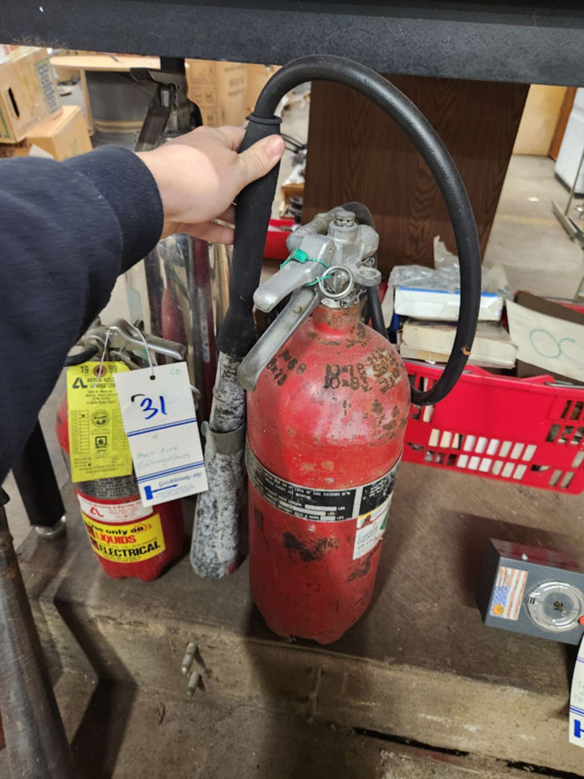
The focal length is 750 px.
Ignore everything else; how wide is the white paper tag near (162, 432)? No need to be exact. Answer in a sentence. -> It measures about 8 cm.
Ignore everything else; how wide is the second red fire extinguisher near (119, 496)? No need to be exact. Answer in a sentence. -> It measures about 13 cm.
So how far away from us is the black hose near (265, 193) in this picture? No need to be exact. Tell me briefly. -> Approximately 75 cm.
